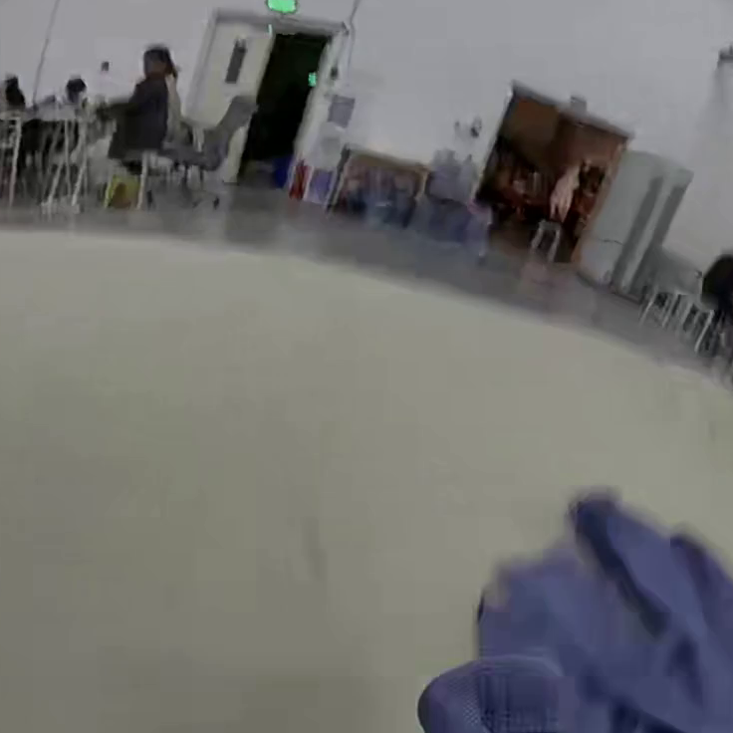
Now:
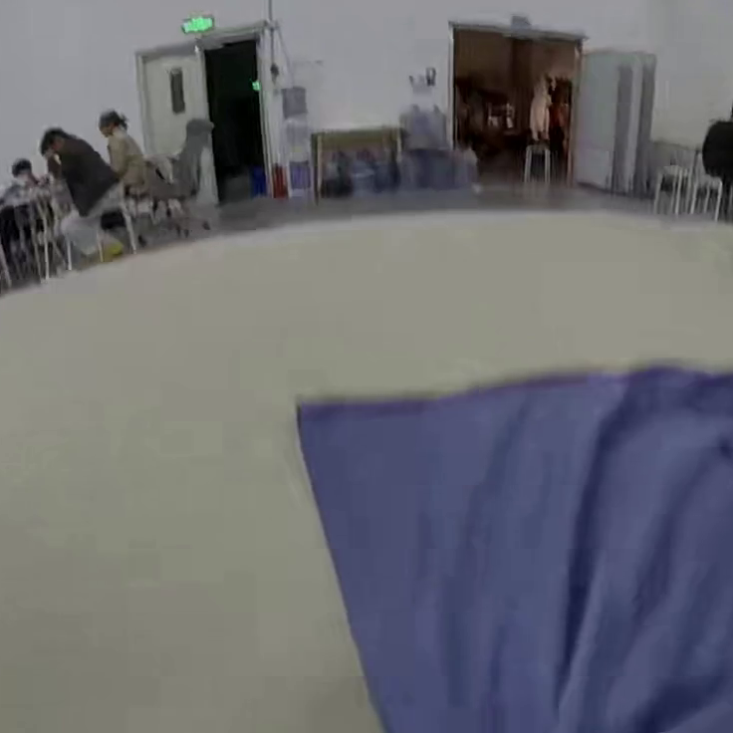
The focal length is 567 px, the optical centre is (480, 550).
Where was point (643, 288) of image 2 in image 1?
[620, 448]
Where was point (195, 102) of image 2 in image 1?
[249, 78]
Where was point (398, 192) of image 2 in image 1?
[408, 230]
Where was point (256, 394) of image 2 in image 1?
[211, 490]
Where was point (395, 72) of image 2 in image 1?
[445, 113]
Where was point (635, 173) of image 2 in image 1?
[635, 277]
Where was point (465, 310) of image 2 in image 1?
[443, 435]
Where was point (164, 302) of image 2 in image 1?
[146, 313]
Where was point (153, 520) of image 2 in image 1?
[80, 634]
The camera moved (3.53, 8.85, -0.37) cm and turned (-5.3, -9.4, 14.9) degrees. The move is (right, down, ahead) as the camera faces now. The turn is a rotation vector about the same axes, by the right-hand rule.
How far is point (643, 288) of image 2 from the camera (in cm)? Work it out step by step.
Same point in image 1: (620, 448)
Lens distortion: too large to triangulate
Depth by eye ≈ 68.5 cm
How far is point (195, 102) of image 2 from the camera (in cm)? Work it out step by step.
Same point in image 1: (249, 78)
Lens distortion: too large to triangulate
Depth by eye ≈ 445.0 cm
